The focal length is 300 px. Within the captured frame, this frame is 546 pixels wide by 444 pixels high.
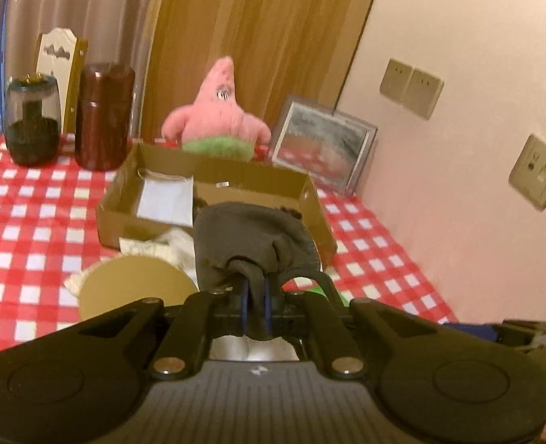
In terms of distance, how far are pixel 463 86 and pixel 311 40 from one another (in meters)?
0.38

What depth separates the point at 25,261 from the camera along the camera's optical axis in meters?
0.30

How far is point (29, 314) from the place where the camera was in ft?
0.84

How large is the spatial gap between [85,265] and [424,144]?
62.2cm

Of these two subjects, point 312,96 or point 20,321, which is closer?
point 20,321

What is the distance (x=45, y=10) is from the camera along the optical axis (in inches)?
32.71

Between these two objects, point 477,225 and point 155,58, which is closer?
point 477,225

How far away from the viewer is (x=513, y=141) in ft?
1.19

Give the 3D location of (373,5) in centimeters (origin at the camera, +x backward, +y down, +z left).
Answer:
(-61.1, -55.6, -27.1)

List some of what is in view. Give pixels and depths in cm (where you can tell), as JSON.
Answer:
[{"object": "wall", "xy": [470, 68], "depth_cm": 41.6}, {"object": "dark grey fabric mask", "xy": [242, 235]}]

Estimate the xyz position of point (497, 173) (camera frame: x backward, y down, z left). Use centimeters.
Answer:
(-39.8, -7.3, -37.4)

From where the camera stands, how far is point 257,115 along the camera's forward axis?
72.9 cm

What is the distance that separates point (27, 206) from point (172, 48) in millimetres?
432

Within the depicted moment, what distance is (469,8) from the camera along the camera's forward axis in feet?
1.24

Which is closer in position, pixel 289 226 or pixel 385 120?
pixel 289 226

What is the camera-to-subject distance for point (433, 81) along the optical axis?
0.50 meters

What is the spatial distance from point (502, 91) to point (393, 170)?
302 mm

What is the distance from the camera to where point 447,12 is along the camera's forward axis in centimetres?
42.8
